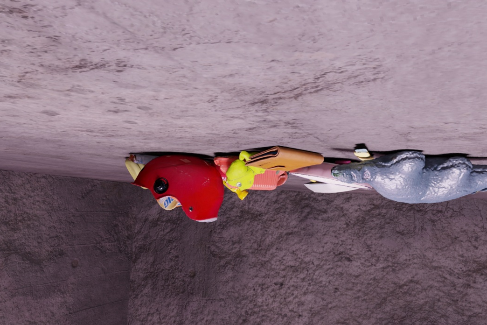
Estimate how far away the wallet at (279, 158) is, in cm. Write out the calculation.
Opposite edges: (250, 156), (323, 162)
Real size ≈ 15.3 cm
Size in the image = √((323 − 250)² + (162 − 156)²) = 73 px
Focal length ≈ 430 px
Depth = focal length × real size / size in the image = 430 × 15.3 / 73 = 90.1 cm
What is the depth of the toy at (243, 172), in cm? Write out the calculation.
Opposite edges: (251, 155), (225, 184)
Real size ≈ 8.6 cm
Size in the image = √((251 − 225)² + (184 − 155)²) = 39 px
Depth = focal length × real size / size in the image = 430 × 8.6 / 39 = 94.8 cm
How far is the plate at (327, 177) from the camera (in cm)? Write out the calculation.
Opposite edges: (290, 173), (370, 186)
Real size ≈ 19.1 cm
Size in the image = √((370 − 290)² + (186 − 173)²) = 81 px
Depth = focal length × real size / size in the image = 430 × 19.1 / 81 = 101.4 cm
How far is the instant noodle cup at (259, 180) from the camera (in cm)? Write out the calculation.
Opposite edges: (213, 159), (285, 182)
Real size ≈ 18.4 cm
Size in the image = √((285 − 213)² + (182 − 159)²) = 76 px
Depth = focal length × real size / size in the image = 430 × 18.4 / 76 = 104.1 cm
